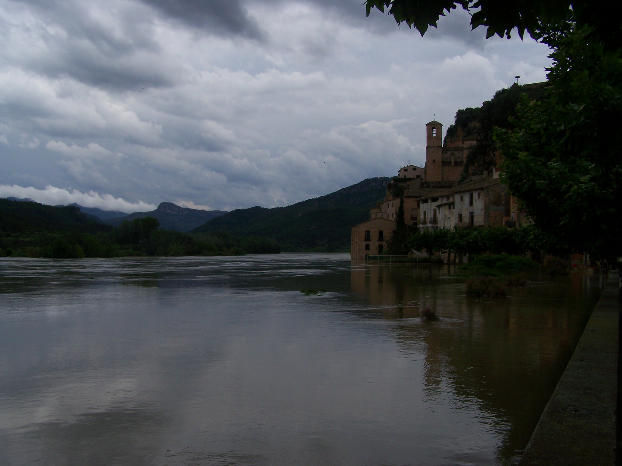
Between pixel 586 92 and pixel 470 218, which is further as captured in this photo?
pixel 470 218

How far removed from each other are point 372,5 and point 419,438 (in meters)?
4.08

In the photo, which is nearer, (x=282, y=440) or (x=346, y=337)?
(x=282, y=440)

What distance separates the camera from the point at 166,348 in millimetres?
9359

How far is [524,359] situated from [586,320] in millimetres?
5254

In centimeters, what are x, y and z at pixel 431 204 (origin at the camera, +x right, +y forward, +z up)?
(1531, 6425, 359)

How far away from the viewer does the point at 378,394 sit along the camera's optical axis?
6520 millimetres

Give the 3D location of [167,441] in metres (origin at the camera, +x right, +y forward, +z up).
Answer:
(-1.41, 4.98, -2.05)

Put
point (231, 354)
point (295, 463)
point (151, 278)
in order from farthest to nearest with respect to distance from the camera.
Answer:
point (151, 278) > point (231, 354) > point (295, 463)

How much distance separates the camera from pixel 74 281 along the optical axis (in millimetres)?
27406

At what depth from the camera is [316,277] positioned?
32.0m

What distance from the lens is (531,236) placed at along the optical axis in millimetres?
15766

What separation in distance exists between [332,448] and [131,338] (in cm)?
679

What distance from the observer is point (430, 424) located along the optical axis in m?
5.47

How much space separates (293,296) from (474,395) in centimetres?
1298

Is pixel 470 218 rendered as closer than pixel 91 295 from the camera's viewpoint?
No

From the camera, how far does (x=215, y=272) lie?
3769 centimetres

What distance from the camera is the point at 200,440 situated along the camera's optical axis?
16.4 ft

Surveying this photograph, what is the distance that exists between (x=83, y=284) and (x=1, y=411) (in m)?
20.7

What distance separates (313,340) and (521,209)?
26.9 feet

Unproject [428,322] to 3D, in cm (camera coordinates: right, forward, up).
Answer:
(285, 1230, -217)

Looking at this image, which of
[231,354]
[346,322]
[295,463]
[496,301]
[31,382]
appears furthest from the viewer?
[496,301]

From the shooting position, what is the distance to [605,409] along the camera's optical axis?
4.82 metres
